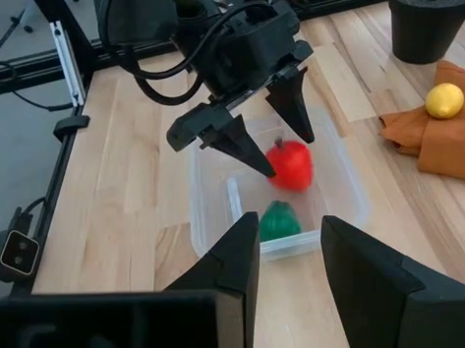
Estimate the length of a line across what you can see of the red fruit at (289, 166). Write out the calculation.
Real size ≈ 5.6 cm
Opposite edges: (289, 141), (289, 190)
Size in pixels = 190 - 141 = 49 px
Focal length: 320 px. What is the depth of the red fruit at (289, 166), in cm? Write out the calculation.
Depth = focal length * real size / size in pixels = 320 * 5.6 / 49 = 36.6 cm
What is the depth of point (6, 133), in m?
2.050
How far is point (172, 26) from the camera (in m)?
0.244
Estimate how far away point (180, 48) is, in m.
0.302
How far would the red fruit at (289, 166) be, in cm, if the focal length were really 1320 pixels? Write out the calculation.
Depth = focal length * real size / size in pixels = 1320 * 5.6 / 49 = 150.9 cm
